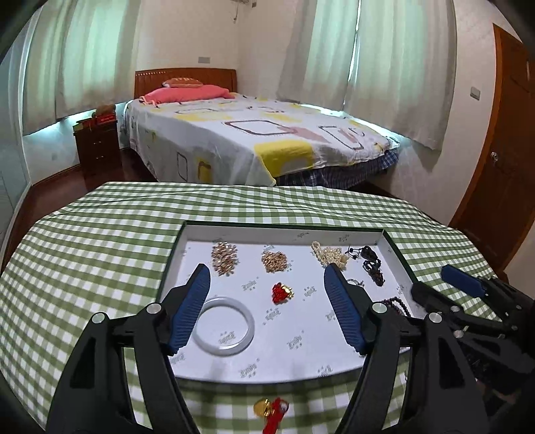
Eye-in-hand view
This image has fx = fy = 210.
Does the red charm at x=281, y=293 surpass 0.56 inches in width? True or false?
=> true
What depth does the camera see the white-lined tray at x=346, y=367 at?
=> about 6.5 inches
